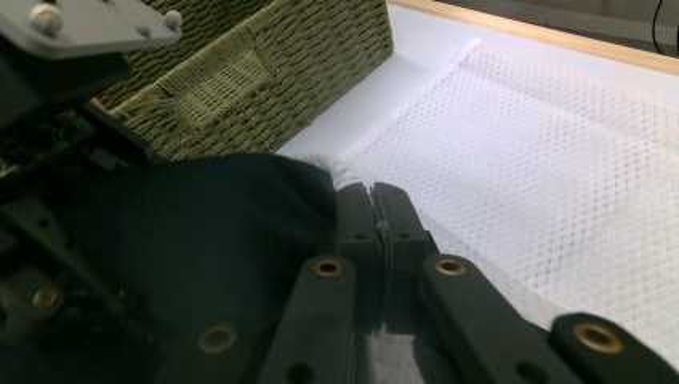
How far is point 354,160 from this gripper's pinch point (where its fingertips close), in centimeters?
21.0

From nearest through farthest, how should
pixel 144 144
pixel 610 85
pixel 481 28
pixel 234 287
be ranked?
1. pixel 234 287
2. pixel 144 144
3. pixel 610 85
4. pixel 481 28

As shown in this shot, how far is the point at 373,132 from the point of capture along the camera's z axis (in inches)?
13.09

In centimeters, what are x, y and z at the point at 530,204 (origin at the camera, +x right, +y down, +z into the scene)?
(13.9, 0.8, 24.9)

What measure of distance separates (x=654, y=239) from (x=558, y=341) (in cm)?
22.7

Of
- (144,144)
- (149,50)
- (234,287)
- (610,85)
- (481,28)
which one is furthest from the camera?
(149,50)

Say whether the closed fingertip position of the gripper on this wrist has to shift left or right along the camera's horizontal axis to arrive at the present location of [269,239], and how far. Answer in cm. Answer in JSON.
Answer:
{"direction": "left", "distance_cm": 3.3}

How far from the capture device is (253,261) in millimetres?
118

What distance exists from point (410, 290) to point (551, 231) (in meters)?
0.199

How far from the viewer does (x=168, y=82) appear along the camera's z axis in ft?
0.874

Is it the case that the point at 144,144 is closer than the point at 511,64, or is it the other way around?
the point at 144,144

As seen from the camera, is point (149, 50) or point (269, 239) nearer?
point (269, 239)

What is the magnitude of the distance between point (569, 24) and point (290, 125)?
140.1 cm

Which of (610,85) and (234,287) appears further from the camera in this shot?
(610,85)

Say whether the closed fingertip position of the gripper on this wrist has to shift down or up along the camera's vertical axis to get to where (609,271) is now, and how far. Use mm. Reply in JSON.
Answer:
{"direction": "down", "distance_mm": 40}

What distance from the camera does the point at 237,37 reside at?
0.280 m

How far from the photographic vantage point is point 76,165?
0.134 metres

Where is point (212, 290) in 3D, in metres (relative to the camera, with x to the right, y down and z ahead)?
(-0.041, 0.032, 0.114)

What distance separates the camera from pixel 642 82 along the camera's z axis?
0.917 ft

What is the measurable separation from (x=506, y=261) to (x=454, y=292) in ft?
0.632

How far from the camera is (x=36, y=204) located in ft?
0.378

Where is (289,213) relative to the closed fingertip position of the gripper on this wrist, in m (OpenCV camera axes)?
(-0.027, 0.000, 0.018)

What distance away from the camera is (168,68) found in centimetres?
48.7

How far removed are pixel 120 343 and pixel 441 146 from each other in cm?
26.6

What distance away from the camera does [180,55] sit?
1.604ft

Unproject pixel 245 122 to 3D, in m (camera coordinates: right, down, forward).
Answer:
(-0.086, -0.066, 0.323)

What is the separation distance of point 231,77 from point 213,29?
266 millimetres
